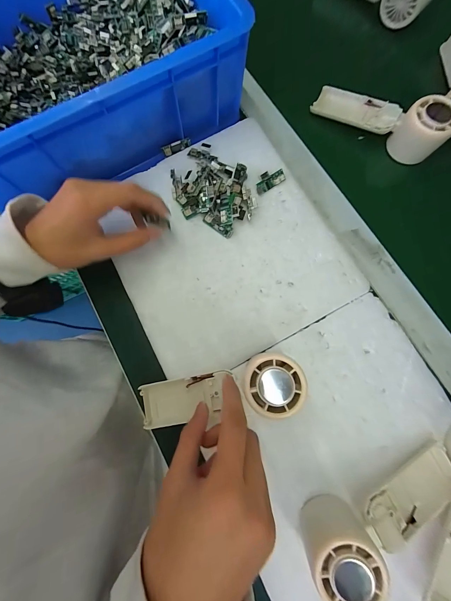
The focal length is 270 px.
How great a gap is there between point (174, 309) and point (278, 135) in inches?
10.79

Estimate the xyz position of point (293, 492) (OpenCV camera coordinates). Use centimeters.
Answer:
(6.5, 18.3, 28.2)

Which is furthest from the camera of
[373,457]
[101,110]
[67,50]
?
[67,50]

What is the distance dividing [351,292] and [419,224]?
0.676 ft

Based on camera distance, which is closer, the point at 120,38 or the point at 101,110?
the point at 101,110

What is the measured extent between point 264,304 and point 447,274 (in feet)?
1.052

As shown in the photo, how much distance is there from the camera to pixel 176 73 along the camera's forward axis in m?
0.240

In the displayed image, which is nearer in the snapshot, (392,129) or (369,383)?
(369,383)

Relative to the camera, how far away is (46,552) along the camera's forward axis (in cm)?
19.6

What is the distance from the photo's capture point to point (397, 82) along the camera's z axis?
426mm

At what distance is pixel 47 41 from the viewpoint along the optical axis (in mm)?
320

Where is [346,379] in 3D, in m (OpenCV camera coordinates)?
(0.127, 0.081, 0.301)

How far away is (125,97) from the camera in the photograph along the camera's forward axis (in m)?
0.235

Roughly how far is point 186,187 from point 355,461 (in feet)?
1.100

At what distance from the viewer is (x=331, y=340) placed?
0.306 meters

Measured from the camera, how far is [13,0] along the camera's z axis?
11.30 inches

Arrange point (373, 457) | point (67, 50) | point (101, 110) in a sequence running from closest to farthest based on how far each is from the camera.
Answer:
point (101, 110), point (373, 457), point (67, 50)

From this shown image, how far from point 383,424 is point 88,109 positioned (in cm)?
42.1

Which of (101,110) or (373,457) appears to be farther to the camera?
(373,457)

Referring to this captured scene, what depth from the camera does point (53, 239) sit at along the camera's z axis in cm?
22.7

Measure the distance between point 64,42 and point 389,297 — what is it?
20.95 inches

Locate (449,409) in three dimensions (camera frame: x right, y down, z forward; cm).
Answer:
(22.8, 10.8, 29.8)

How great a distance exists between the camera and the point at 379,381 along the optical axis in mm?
299
